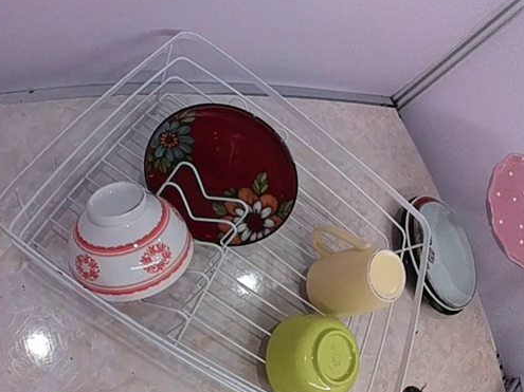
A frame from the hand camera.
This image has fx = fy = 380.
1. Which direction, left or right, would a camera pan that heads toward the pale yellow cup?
Right.
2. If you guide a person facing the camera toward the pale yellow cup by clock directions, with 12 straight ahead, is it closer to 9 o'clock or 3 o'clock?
9 o'clock.
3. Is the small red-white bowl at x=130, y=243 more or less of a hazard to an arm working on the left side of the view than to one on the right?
More.
